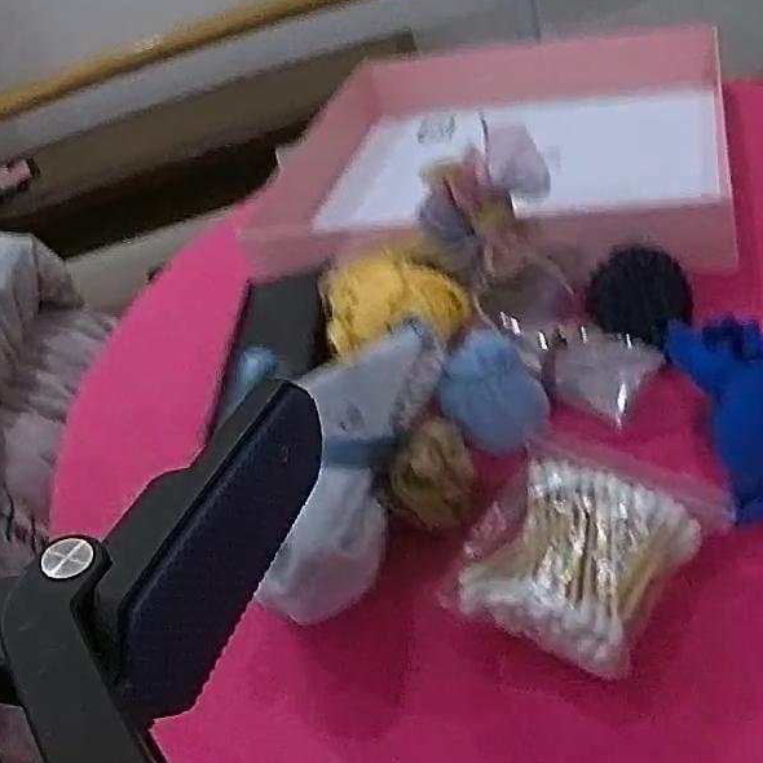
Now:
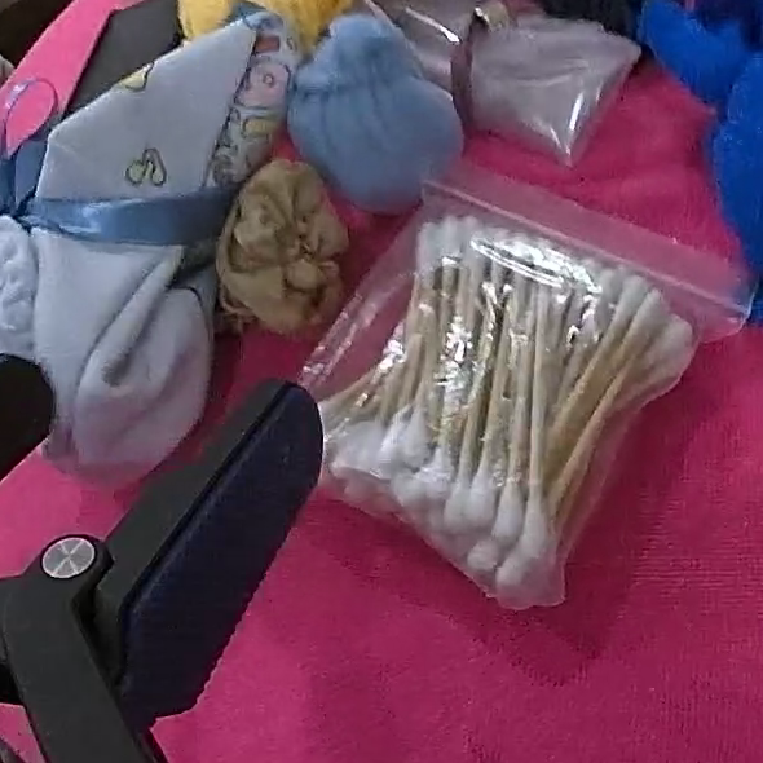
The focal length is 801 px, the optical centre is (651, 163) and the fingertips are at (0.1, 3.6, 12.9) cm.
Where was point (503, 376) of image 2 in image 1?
[593, 549]
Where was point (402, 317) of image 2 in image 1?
[523, 517]
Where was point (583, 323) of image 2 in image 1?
[639, 522]
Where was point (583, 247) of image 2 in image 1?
[632, 478]
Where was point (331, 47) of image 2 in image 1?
[473, 352]
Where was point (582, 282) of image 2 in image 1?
[636, 498]
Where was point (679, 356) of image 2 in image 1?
[694, 541]
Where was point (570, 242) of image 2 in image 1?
[624, 475]
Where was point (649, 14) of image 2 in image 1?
[671, 335]
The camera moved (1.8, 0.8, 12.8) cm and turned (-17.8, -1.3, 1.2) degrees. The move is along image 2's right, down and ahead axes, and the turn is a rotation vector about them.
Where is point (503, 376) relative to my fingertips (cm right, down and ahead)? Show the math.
Match in image 1: (593, 549)
Lens distortion: significant, but it mostly cancels in the depth
With the camera's turn undone = (593, 549) rotated by (17.8, 1.3, -1.2) degrees = (621, 275)
Parallax in x = 621 - 503 = 118 px
Pixels from centre = 621 - 651 = -30 px
Depth = (focal length * move right - pixels from centre * move ahead) / parallax = (801 * 1.8 - (-30) * 12.8) / 118 = (1441.8 - (-384)) / 118 = 1825.8 / 118 = 15.5 cm
Right of the camera: about -2.9 cm
Down from the camera: about 4.3 cm
From the fingertips = (right, down, depth) - fingertips = (-2.9, 4.3, 15.5) - (0.1, 3.6, 12.9) = (-3.0, 0.7, 2.6) cm
Would the fingertips close on that exact spot? no
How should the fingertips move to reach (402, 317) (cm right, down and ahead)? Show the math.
Match in image 1: (523, 517)
Lens distortion: significant, but it mostly cancels in the depth
With the camera's turn undone = (523, 517) rotated by (17.8, 1.3, -1.2) degrees = (556, 249)
Parallax in x = 556 - 402 = 154 px
Pixels from centre = 556 - 651 = -95 px
Depth = (focal length * move right - pixels from centre * move ahead) / parallax = (801 * 1.8 - (-95) * 12.8) / 154 = (1441.8 - (-1216)) / 154 = 2657.8 / 154 = 17.3 cm
Right of the camera: about -5.6 cm
Down from the camera: about 3.5 cm
From the fingertips = (right, down, depth) - fingertips = (-5.6, 3.5, 17.3) - (0.1, 3.6, 12.9) = (-5.7, -0.1, 4.4) cm
Would the fingertips close on that exact spot? no
